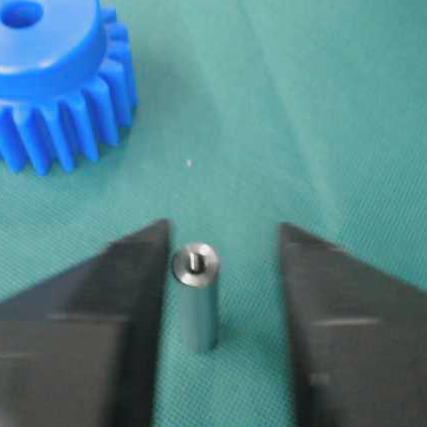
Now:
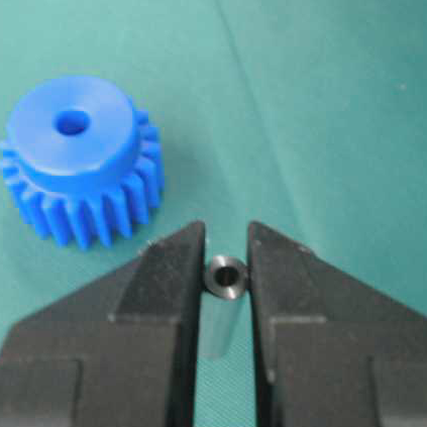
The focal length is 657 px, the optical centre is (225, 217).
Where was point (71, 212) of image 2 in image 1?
[21, 123]
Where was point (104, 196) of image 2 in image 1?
[61, 104]
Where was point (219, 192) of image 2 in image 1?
[203, 108]
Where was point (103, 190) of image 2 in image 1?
[60, 96]
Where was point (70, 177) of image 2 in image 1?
[17, 77]
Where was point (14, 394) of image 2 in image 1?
on the gripper
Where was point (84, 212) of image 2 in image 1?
[37, 123]
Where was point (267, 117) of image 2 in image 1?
[259, 25]
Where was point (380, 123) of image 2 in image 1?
[391, 30]
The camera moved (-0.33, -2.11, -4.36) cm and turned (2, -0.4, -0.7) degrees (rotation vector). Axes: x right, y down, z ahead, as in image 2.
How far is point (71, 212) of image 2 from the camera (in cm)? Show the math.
Same point in image 1: (21, 123)
Lens distortion: small
Corrected for the turn = (21, 123) rotated by (-2, 0.4, 0.7) degrees = (28, 144)
Shift in y = 144 − 212 = -68 px
Pixels from centre = 144 − 217 = -73 px
Depth = (focal length × move down − pixels from centre × move ahead) ÷ shift = (657 × (-2.11) − (-73) × (-4.36)) ÷ (-68) = (-1386.27 − 318.28) ÷ (-68) = -1704.55 ÷ (-68) = 25.1 cm
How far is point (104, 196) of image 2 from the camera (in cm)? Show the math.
Same point in image 1: (61, 104)
Lens distortion: small
Corrected for the turn = (61, 104) rotated by (-2, 0.4, 0.7) degrees = (68, 126)
Shift in y = 126 − 196 = -70 px
Pixels from centre = 126 − 217 = -91 px
Depth = (focal length × move down − pixels from centre × move ahead) ÷ shift = (657 × (-2.11) − (-91) × (-4.36)) ÷ (-70) = (-1386.27 − 396.76) ÷ (-70) = -1783.03 ÷ (-70) = 25.5 cm
